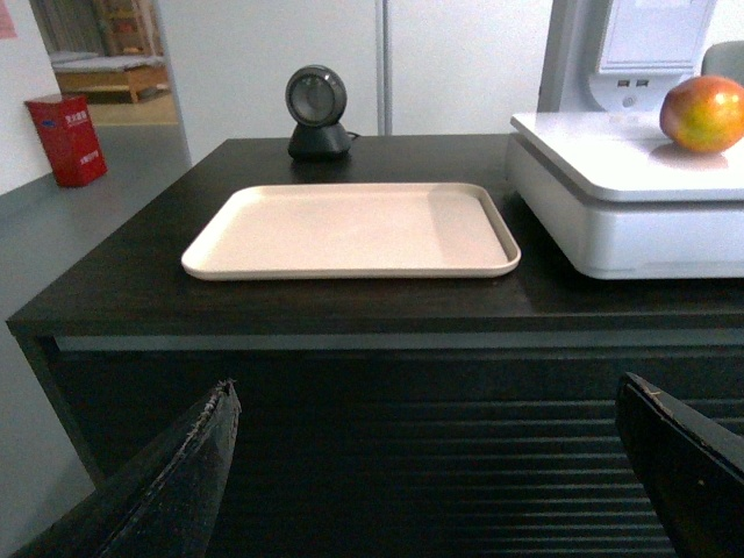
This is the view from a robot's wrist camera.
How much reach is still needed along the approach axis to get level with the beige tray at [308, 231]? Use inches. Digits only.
15.0

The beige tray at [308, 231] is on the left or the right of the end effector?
left

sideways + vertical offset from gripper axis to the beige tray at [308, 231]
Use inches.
3.3 to the left; 5.1 down

